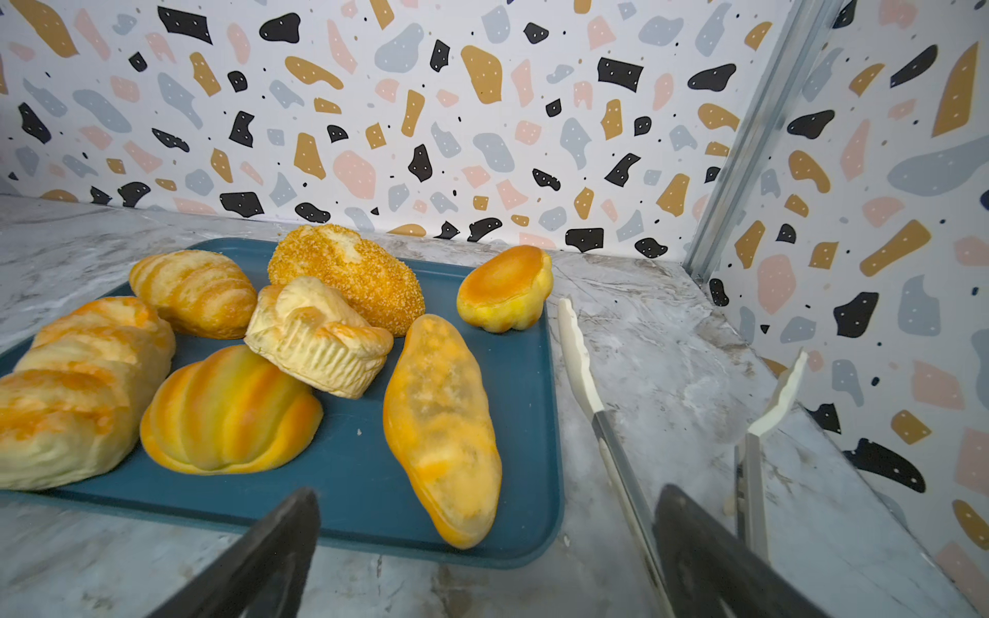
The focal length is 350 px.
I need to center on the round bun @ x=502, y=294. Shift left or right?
right
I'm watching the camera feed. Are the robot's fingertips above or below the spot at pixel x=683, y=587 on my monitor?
above
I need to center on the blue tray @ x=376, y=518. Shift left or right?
left
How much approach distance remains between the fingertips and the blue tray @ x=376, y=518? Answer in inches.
2 in
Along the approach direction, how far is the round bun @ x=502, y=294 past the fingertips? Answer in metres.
0.20 m
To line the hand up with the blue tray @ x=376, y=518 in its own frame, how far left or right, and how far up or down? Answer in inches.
left by 2 in, down by 4 in
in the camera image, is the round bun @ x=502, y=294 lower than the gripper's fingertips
no
